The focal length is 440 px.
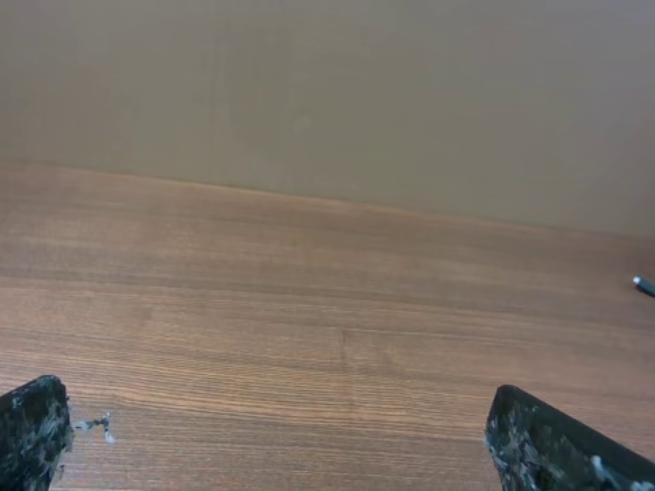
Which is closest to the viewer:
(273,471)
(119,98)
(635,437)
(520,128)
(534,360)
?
(273,471)

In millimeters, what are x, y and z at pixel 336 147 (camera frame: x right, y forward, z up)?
(10, 601, 131)

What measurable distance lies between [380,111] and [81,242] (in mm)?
391

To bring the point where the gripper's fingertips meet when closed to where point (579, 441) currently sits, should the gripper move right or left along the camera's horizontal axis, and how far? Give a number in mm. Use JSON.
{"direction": "right", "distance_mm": 50}

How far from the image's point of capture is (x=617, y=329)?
1.562ft

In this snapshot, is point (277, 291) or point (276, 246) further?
point (276, 246)

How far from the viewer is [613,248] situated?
65.7 cm

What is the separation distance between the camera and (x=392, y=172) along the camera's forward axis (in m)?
0.63

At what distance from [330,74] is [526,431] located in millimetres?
530

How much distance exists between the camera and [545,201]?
668 millimetres

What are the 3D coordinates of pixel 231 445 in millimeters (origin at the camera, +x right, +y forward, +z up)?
(-60, 270, -125)

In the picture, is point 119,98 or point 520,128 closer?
point 119,98

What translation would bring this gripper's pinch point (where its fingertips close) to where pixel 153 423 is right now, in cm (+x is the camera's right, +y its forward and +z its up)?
(-10.0, 17.6, -7.9)

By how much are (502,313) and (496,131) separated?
0.27 meters

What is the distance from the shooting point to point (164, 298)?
1.239 ft

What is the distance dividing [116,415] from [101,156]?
0.42 m

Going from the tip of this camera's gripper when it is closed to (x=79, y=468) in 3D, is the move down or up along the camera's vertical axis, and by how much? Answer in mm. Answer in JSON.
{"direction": "down", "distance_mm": 93}

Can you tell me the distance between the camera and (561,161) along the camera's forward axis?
639 mm

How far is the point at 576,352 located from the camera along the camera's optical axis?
1.402 ft

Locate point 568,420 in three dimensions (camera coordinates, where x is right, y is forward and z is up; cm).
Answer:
(4.1, 7.9, -3.0)

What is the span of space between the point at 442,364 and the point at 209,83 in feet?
1.39

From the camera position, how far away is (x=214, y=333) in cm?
35.3

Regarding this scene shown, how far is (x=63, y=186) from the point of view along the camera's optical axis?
1.713 ft

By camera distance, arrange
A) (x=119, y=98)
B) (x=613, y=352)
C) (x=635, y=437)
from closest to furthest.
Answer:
(x=635, y=437) → (x=613, y=352) → (x=119, y=98)

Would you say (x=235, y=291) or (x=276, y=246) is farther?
(x=276, y=246)

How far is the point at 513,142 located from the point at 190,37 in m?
0.44

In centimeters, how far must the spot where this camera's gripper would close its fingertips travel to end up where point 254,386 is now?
23.4
